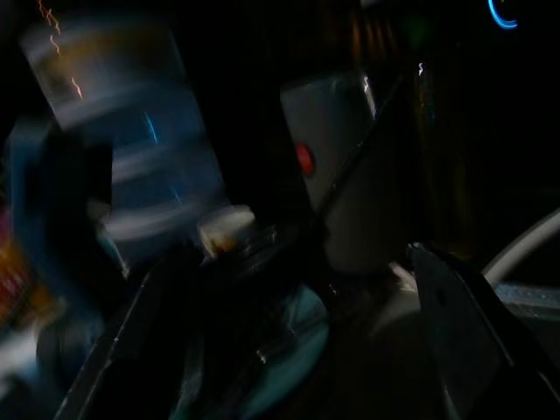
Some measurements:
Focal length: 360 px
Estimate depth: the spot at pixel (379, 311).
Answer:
0.408 m
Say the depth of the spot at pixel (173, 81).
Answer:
0.572 m
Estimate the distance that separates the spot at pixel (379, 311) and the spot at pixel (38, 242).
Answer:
0.362 m
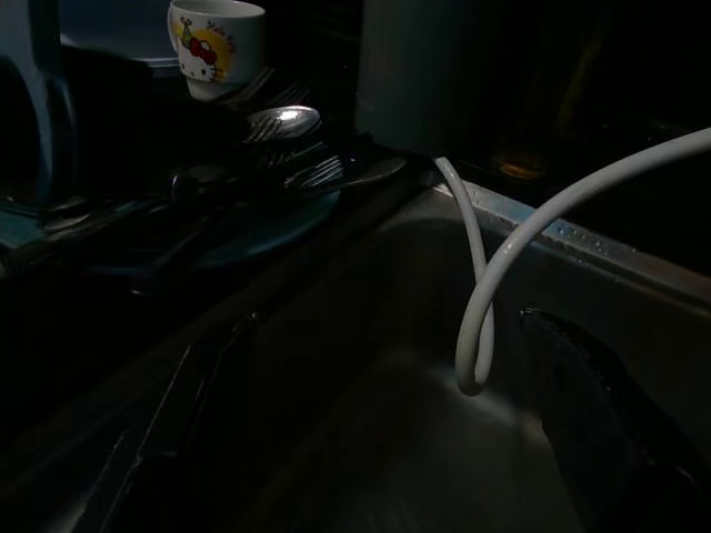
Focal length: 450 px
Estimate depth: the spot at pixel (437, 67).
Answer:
0.348 m
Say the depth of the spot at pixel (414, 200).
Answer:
0.389 m
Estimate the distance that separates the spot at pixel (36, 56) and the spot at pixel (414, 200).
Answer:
0.289 m
